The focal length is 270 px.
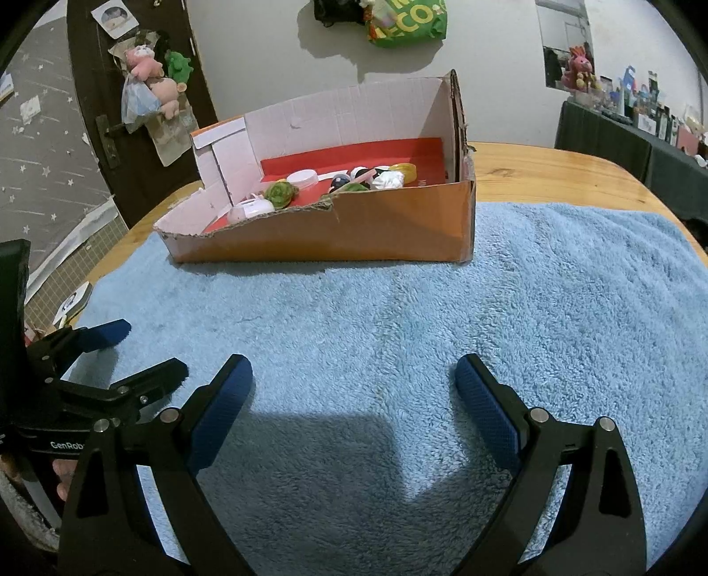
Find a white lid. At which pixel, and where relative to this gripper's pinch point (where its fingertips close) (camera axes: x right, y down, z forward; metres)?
[302,177], offset (-0.060, -0.161, 0.175)

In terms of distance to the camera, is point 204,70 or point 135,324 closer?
point 135,324

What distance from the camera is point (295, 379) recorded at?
12.7 cm

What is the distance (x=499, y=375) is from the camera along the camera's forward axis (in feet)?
0.342

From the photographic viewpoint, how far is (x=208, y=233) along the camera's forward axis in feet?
0.567

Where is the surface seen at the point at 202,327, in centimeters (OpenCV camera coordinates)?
(-10.4, 3.1, 16.8)

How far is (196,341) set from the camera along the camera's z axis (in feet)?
0.522

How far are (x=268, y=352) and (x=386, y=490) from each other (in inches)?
3.72

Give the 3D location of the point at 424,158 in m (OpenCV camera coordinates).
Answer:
(0.089, -0.151, 0.300)

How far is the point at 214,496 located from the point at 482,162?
408mm

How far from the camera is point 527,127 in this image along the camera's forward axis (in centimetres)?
93.2

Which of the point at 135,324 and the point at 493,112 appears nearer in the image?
the point at 135,324

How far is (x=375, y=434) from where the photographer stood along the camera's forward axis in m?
0.099

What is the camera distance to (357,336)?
5.50 inches

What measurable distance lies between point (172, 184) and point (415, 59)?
1290 millimetres

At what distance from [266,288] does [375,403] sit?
0.113m

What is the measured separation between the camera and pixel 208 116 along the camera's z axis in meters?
1.218

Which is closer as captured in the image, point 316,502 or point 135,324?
point 316,502

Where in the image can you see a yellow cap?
[404, 169]
